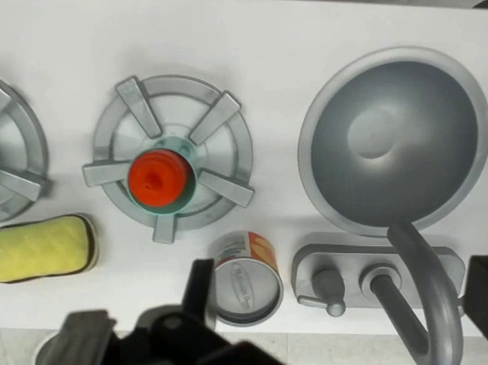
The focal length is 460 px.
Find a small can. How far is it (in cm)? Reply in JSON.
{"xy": [249, 291], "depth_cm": 39.0}
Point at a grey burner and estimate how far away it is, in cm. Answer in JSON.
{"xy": [166, 106], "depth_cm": 40.0}
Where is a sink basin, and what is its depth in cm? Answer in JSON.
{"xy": [395, 128], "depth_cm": 41.8}
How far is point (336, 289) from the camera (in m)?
0.415
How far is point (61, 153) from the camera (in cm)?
41.2
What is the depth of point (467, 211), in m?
0.446
